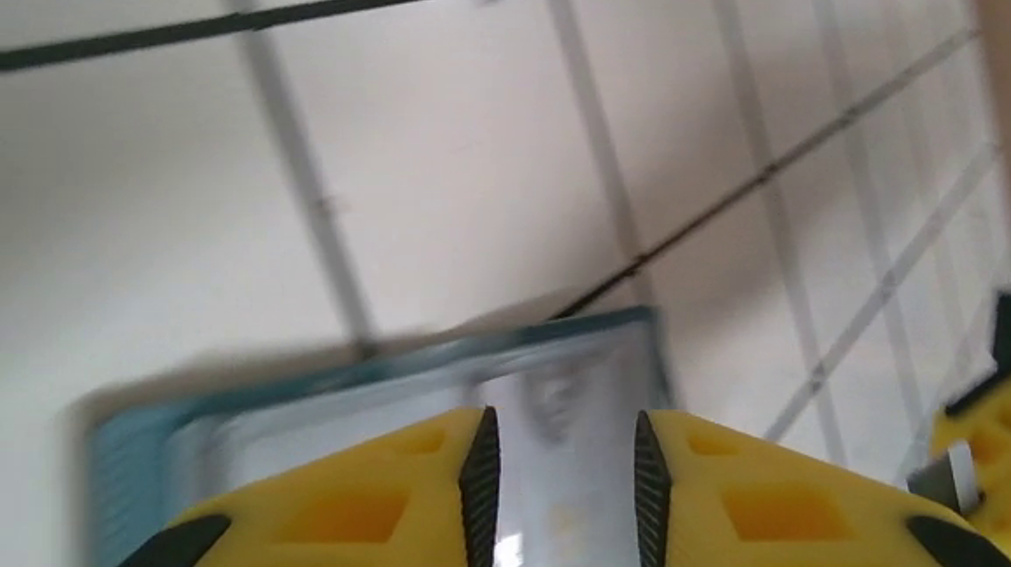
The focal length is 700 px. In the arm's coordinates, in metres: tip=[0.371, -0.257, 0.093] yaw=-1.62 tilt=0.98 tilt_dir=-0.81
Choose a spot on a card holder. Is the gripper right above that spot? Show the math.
Card holder: pixel (403, 387)
Where the gripper would land: (304, 395)
Gap right in the image ≈ 0.026 m
Gap up in the image ≈ 0.000 m
Image right, in the arm's axes = (cos(yaw), sin(yaw)) = (cos(-1.62), sin(-1.62)) = (-0.049, -0.999)
Image up, in the arm's axes = (-sin(yaw), cos(yaw)) = (0.999, -0.049)
Move = gap right × image right + gap up × image up = 0.026 × (-0.049, -0.999) + 0.000 × (0.999, -0.049) = (-0.001, -0.026) m
Goal = tip + move = (0.371, -0.257) + (-0.001, -0.026) = (0.370, -0.283) m
Distance to move = √((-0.001)² + (-0.026)²) = 0.026 m
Lined up (within 0.02 m)? 0.026 ≥ 0.02, so no
